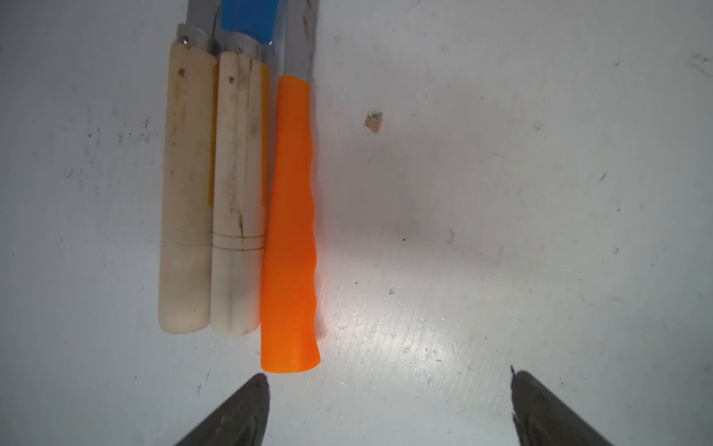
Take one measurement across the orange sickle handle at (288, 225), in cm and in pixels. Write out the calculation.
Physical span ≈ 14.9 cm
Edge pixels: (286, 76), (291, 372)
Span in the image = √((291 - 286)² + (372 - 76)²) = 296 px
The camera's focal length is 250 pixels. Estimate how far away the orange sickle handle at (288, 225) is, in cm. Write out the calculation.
Distance = focal length × physical span / span in the image = 250 × 14.9 / 296 = 12.6 cm
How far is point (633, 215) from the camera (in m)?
0.159
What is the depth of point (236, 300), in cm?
12.9
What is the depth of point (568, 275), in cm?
16.3
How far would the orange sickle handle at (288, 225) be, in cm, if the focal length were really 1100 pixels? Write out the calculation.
Distance = focal length × physical span / span in the image = 1100 × 14.9 / 296 = 55.4 cm
